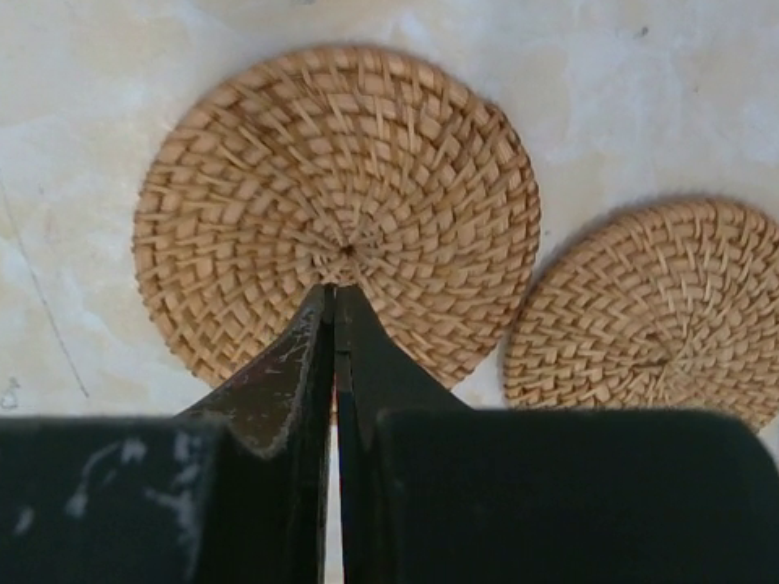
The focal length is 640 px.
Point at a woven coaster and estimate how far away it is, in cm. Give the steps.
Pixel: (336, 164)
Opposite edges: (137, 214), (538, 217)
Apparent size = √((538 - 137)² + (217 - 214)²) = 401 px
Real size ≈ 10.4 cm
Distance from the camera = focal length × real size / apparent size = 640 × 10.4 / 401 = 16.6 cm
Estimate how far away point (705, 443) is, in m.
0.03
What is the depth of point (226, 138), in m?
0.15
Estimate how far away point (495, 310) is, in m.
0.18
